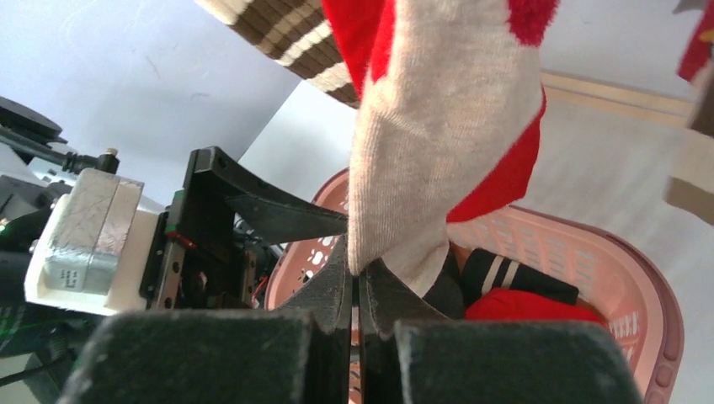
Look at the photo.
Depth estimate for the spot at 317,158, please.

647 mm.

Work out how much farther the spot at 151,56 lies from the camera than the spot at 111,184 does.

489 mm.

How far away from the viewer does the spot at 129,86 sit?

642 mm.

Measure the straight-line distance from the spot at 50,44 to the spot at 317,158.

444 mm.

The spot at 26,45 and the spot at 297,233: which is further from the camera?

The spot at 26,45.

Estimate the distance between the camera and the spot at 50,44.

552 mm.

